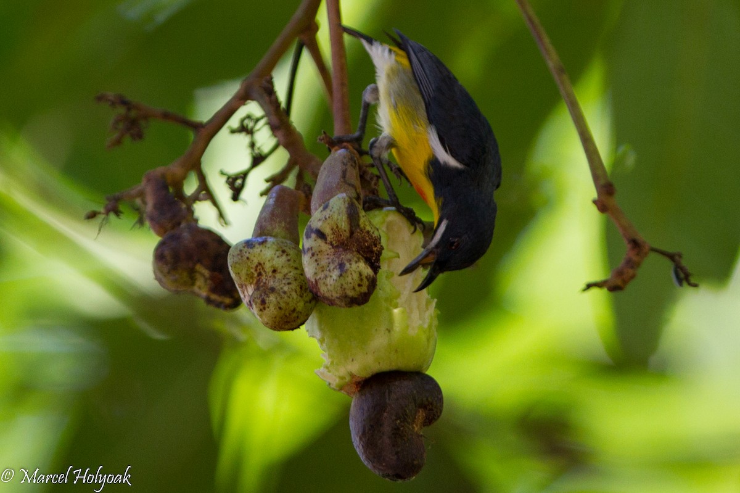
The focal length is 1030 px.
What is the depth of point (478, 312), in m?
0.377
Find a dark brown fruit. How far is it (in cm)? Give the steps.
Position in the image: (394, 422)
Edge pixels: (381, 476), (406, 371)
Span in pixels = √((406 - 381)² + (476 - 371)²) = 108 px
Actual span ≈ 2.6 cm
Depth = focal length × actual span / span in pixels = 1030 × 2.6 / 108 = 24.8 cm
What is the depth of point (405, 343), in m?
0.253
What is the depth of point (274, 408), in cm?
37.5
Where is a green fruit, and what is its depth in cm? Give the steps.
Position in the image: (381, 317)
Edge pixels: (347, 392), (417, 231)
Span in pixels = √((417 - 347)² + (392 - 231)²) = 176 px
Actual span ≈ 4.3 cm
Depth = focal length × actual span / span in pixels = 1030 × 4.3 / 176 = 25.2 cm
